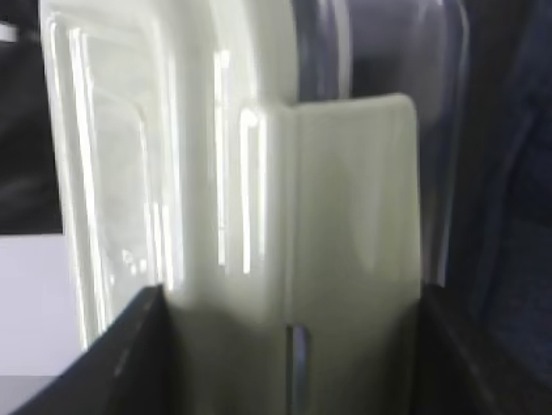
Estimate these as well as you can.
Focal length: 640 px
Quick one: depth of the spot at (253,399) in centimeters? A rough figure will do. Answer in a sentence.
I'd say 10 centimeters.
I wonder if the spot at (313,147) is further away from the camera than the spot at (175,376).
No
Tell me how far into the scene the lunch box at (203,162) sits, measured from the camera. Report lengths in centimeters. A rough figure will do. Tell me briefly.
Approximately 10 centimeters.
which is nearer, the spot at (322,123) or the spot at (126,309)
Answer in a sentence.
The spot at (322,123) is nearer the lens.
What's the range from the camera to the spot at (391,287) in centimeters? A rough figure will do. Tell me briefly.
Somewhere near 10 centimeters.
